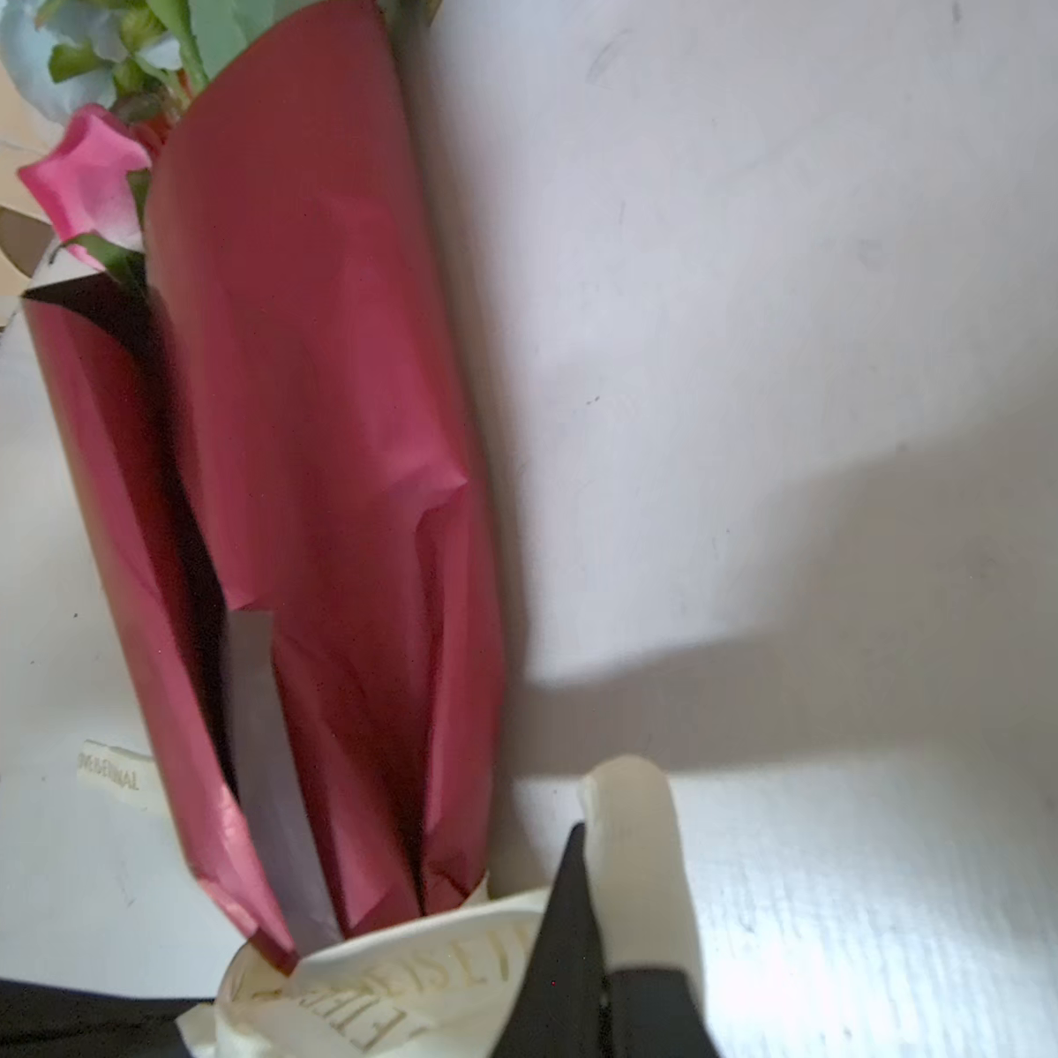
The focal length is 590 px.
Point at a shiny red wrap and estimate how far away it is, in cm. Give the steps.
Location: (270, 442)
Edges: (89, 531), (476, 445)
Size in the image = √((476 − 89)² + (531 − 445)²) = 396 px
Actual size ≈ 10.2 cm
Distance from the camera = focal length × actual size / size in the image = 590 × 10.2 / 396 = 15.2 cm
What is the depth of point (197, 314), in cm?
14.5
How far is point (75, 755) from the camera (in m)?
0.394
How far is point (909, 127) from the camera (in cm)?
10.6
